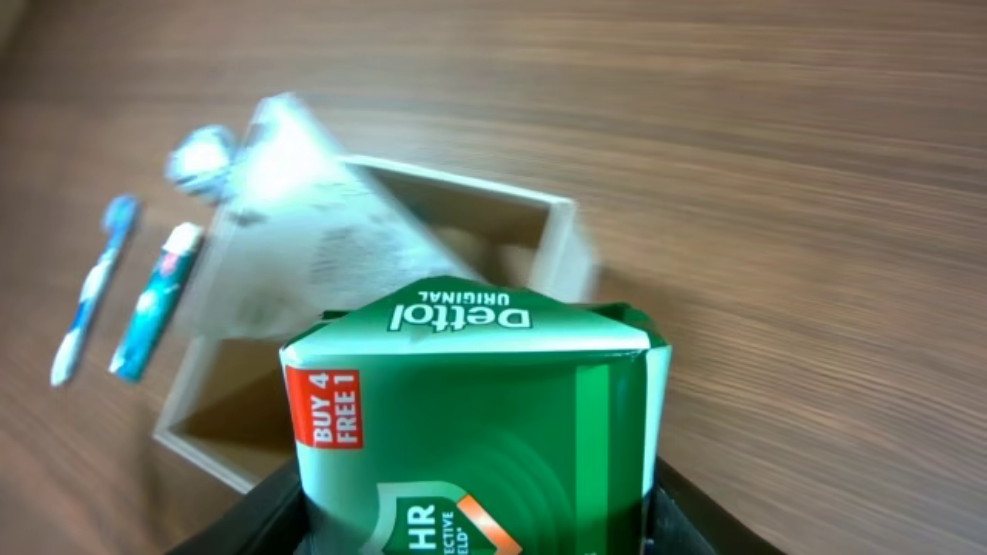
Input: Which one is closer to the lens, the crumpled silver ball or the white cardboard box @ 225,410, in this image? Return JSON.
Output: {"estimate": "crumpled silver ball"}
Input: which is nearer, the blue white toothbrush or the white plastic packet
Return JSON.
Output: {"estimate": "white plastic packet"}
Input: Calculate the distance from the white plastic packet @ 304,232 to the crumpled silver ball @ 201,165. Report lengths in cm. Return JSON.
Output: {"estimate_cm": 8.6}
